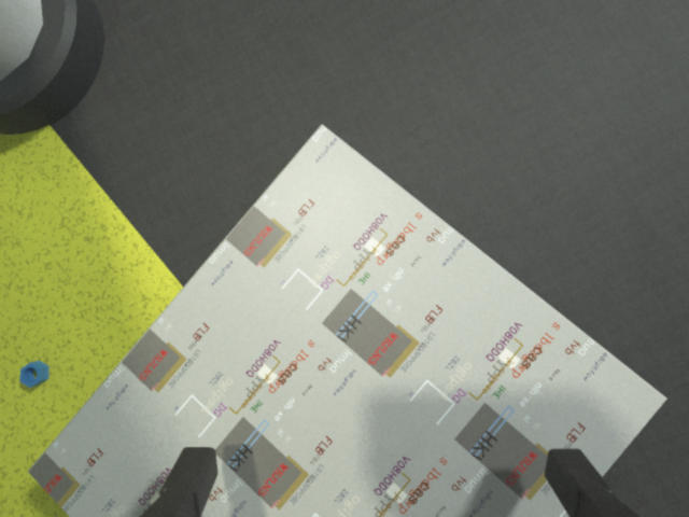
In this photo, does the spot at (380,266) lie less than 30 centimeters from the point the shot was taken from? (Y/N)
Y
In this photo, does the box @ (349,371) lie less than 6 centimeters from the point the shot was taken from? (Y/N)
N
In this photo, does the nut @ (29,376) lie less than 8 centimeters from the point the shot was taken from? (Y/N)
N
